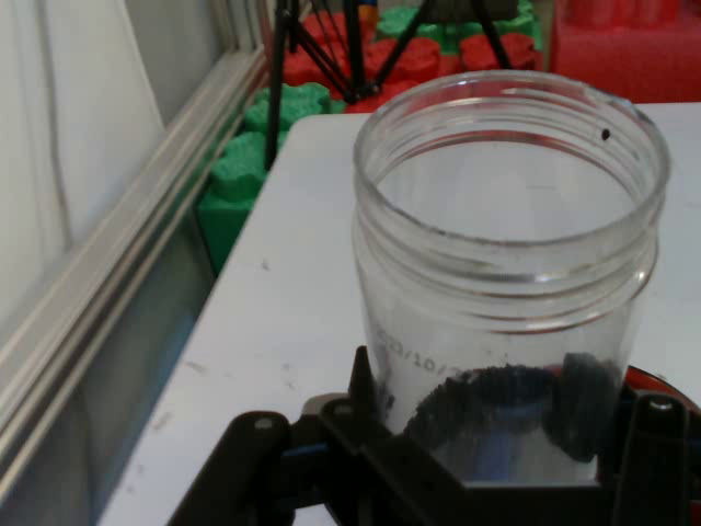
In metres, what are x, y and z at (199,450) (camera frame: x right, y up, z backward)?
(-0.106, -0.132, -0.468)

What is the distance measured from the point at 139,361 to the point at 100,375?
90 mm

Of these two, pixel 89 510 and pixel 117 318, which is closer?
pixel 117 318

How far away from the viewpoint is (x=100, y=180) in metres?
0.78

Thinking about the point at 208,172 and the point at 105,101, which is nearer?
the point at 105,101

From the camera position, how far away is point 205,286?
41.73 inches

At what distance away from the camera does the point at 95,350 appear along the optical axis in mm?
637

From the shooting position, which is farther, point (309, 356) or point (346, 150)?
point (346, 150)

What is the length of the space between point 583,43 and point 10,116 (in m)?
0.63

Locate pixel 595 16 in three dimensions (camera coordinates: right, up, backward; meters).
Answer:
(0.287, 0.289, -0.786)

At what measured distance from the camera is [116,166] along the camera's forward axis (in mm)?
807

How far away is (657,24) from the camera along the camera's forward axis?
784 millimetres

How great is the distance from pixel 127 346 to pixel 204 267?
235 mm

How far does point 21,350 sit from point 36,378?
4.0 centimetres

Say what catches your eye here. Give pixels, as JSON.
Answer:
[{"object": "jar", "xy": [509, 275]}]

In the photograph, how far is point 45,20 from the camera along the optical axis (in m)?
0.68

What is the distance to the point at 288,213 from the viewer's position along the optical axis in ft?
2.23

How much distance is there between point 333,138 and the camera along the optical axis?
2.574 feet
